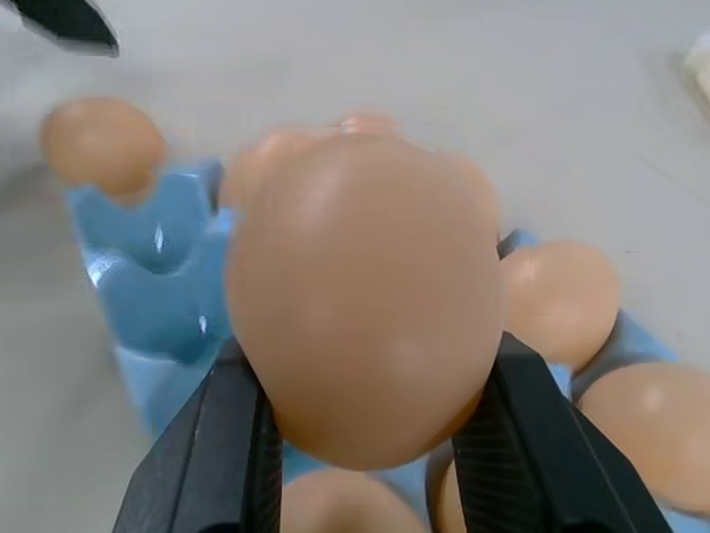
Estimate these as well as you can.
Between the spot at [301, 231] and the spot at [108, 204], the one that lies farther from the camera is the spot at [108, 204].
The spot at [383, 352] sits seven centimetres from the camera.
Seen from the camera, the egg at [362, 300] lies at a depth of seven centimetres.
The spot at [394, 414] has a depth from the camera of seven centimetres.
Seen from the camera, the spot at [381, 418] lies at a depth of seven centimetres.
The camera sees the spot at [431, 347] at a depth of seven centimetres.
